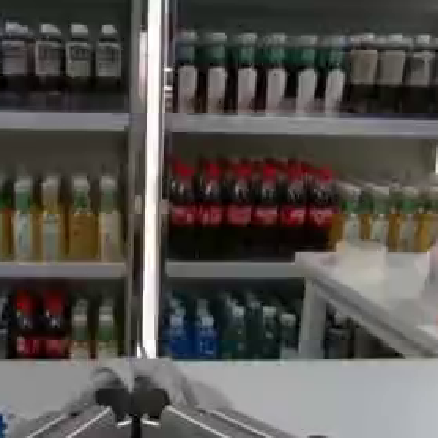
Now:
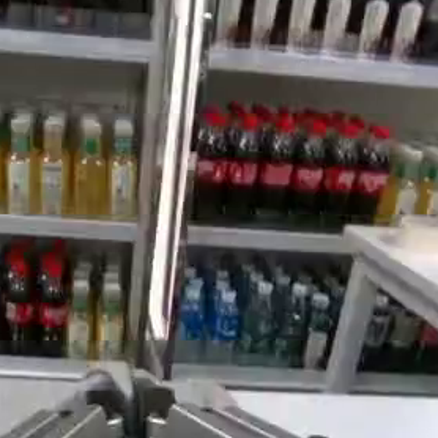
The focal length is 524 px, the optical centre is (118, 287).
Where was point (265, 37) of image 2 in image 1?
[219, 104]
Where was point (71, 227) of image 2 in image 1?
[69, 269]
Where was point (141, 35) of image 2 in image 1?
[118, 109]
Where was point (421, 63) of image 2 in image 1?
[350, 117]
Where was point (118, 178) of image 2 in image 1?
[106, 226]
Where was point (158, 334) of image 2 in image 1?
[150, 355]
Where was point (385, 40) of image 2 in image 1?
[317, 100]
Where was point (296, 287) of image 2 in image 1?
[266, 309]
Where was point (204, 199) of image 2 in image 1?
[178, 239]
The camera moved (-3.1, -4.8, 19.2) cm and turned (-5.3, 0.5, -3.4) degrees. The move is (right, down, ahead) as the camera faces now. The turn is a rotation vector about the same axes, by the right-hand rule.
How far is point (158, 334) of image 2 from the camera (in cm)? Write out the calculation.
In image 1: (150, 355)
Lens distortion: small
With the camera's turn undone = (150, 355) rotated by (5.3, -0.5, 3.4) degrees = (143, 308)
Parallax in y = 308 − 334 = -26 px
Pixels from centre = 308 − 287 = 21 px
Depth = (focal length × move down − pixels from centre × move ahead) / parallax = (524 × (-4.8) − 21 × 19.2) / (-26) = (-2515.2 − 403.2) / (-26) = -2918.4 / (-26) = 112.2 cm
